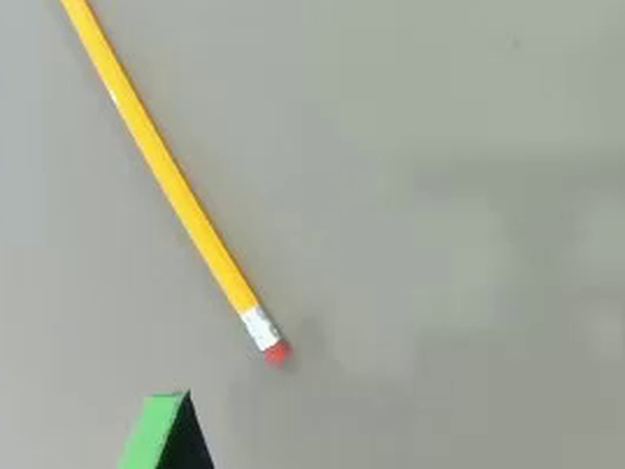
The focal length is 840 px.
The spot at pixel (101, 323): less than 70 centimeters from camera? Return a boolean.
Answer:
true
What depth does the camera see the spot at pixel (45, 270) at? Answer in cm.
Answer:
approximately 29 centimeters
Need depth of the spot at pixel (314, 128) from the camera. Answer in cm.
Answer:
approximately 26 centimeters
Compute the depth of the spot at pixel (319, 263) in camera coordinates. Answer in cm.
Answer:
approximately 26 centimeters
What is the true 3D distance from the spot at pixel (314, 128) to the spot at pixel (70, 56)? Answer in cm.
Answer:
approximately 10 centimeters
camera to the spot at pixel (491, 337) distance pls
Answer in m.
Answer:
approximately 0.25 meters
